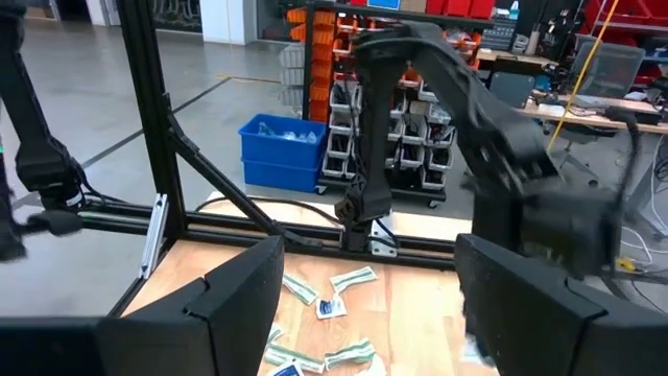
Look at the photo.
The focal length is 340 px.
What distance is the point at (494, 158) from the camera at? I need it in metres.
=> 0.33 m
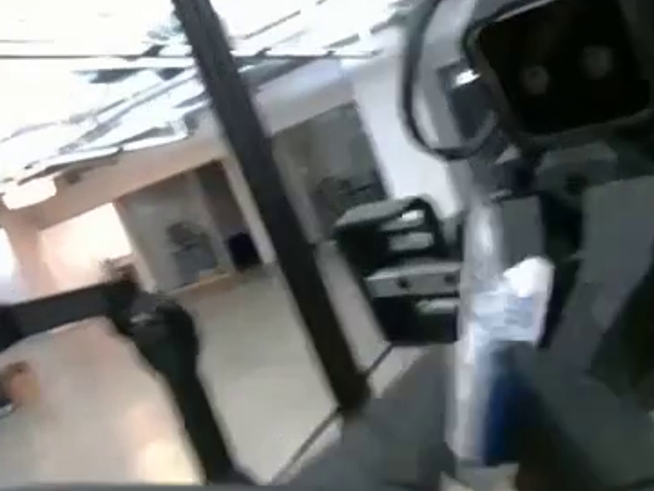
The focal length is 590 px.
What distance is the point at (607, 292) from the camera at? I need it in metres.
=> 0.13 m
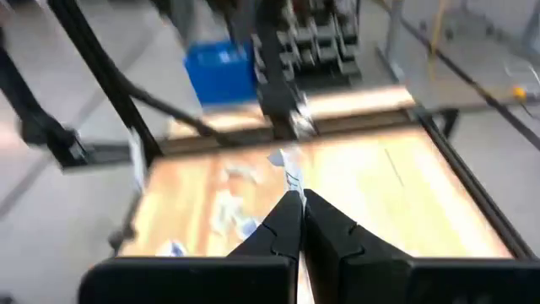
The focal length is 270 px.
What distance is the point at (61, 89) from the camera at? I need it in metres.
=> 3.08 m
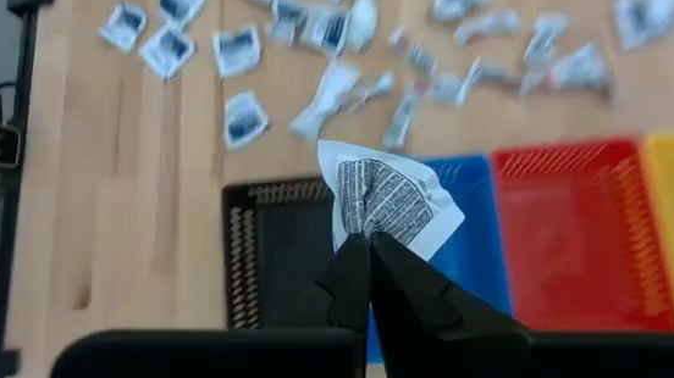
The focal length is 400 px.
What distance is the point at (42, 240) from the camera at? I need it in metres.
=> 0.40 m
